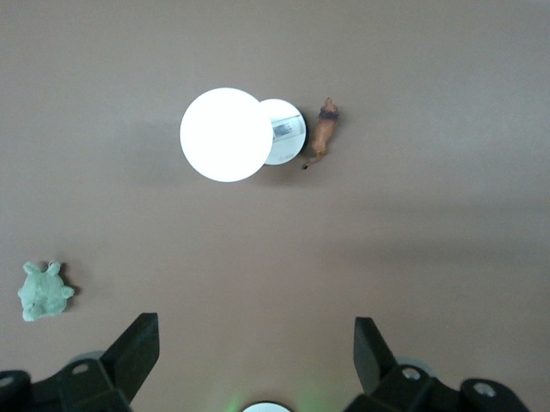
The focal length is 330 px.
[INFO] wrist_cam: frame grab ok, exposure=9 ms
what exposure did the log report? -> 9 ms
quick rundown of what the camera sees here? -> Looking down at a plain tan-grey surface with a bright white round object overlapping a smaller pale disc, and a small brown animal figure next to them. A mint green toy sits at the left. Black gripper fingers come in from the bottom corners, with part of another white round thing between them at the edge.
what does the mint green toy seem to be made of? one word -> Fabric
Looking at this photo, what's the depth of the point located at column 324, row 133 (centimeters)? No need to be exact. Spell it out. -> fifty-eight centimetres
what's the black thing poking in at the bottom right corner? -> It's one of the gripper's fingers.
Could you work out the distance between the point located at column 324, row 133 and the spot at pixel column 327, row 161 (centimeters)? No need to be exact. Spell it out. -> seven centimetres
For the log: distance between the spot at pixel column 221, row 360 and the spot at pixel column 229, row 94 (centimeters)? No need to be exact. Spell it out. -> fifty-six centimetres
